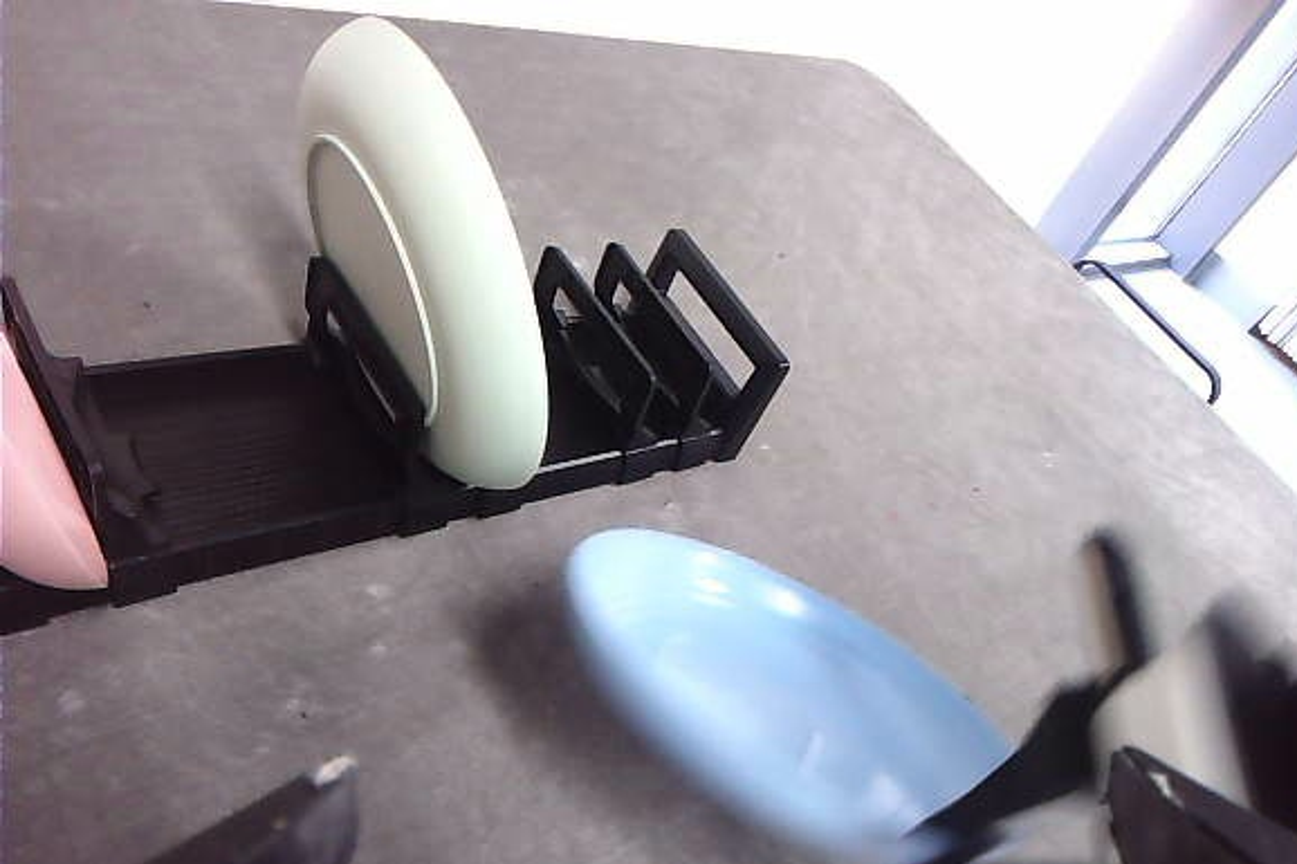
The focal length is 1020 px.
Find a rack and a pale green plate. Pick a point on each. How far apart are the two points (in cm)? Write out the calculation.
Rack: pixel (227, 452), depth ≈ 47.2 cm
Pale green plate: pixel (425, 247), depth ≈ 36.5 cm
Difference across the image ≈ 13.9 cm
Depth difference = 47.2 - 36.5 = 10.7 cm
Straight-line distance = √(difference across the image² + depth difference²) = √(13.9² + 10.7²) = 17.5 cm
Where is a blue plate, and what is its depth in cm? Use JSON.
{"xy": [761, 687], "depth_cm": 44.2}
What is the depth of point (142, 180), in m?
0.566
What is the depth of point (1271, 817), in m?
0.266
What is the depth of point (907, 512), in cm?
66.9
